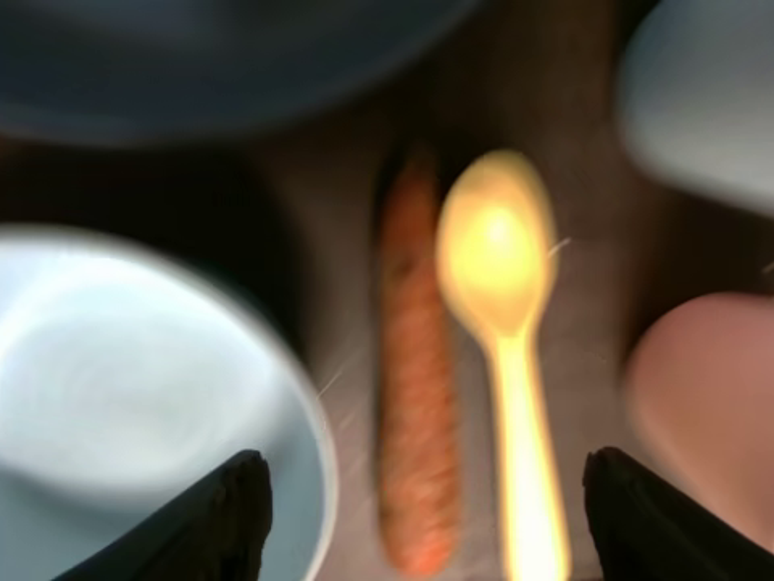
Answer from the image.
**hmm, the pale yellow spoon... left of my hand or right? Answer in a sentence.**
Pretty sure it's right.

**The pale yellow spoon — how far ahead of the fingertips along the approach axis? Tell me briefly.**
Approx. 7.2cm.

